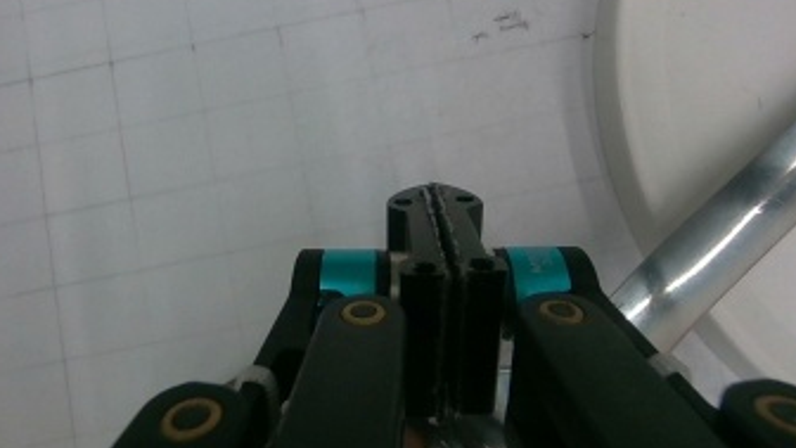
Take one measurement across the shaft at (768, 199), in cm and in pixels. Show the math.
Actual size ≈ 1.7 cm
Opposite edges: (741, 171), (792, 224)
Size in pixels = √((792 − 741)² + (224 − 171)²) = 74 px
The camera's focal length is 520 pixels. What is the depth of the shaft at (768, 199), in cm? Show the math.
Distance = focal length × actual size ÷ size in pixels = 520 × 1.7 ÷ 74 = 11.9 cm
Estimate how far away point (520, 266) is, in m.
0.079
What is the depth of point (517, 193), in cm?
13.6
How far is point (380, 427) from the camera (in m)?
0.051
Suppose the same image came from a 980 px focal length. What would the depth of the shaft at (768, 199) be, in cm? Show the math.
Distance = focal length × actual size ÷ size in pixels = 980 × 1.7 ÷ 74 = 22.5 cm
